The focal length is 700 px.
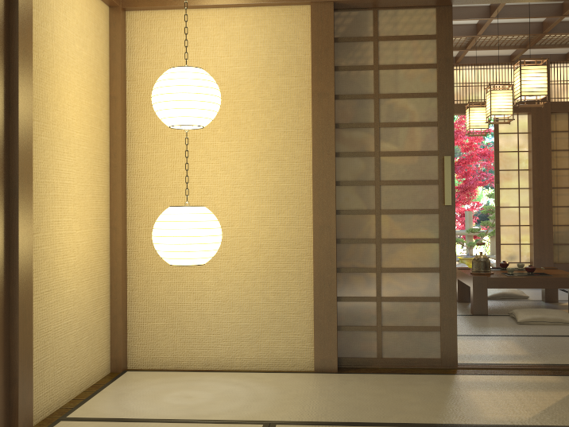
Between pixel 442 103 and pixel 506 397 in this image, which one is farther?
pixel 442 103

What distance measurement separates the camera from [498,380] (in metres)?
3.98

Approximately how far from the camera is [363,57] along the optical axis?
439cm

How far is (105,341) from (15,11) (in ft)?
6.69

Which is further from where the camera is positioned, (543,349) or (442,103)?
(543,349)

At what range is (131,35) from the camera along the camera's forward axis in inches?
172

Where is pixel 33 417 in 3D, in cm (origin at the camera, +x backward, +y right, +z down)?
(-325, -115, 93)

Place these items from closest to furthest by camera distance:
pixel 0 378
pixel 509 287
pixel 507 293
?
1. pixel 0 378
2. pixel 509 287
3. pixel 507 293

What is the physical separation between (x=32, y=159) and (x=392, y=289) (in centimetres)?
227

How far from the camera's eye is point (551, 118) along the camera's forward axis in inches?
369

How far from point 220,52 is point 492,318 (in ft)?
11.4

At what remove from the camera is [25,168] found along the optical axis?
3.05 meters

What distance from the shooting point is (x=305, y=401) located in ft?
11.7

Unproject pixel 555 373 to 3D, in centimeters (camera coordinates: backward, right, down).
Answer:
(-418, 159, 94)

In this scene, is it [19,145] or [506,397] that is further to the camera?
[506,397]

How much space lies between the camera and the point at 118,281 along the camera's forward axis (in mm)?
4297

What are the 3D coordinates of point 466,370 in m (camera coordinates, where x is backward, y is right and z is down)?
(-4.26, 1.09, 0.94)

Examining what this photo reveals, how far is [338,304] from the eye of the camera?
4.41m

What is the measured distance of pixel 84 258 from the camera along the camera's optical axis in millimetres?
3883

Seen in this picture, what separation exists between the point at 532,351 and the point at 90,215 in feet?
9.84

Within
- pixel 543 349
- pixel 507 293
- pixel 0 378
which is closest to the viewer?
pixel 0 378

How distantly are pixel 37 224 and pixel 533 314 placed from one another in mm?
4226

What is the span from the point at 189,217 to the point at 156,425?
0.99 m
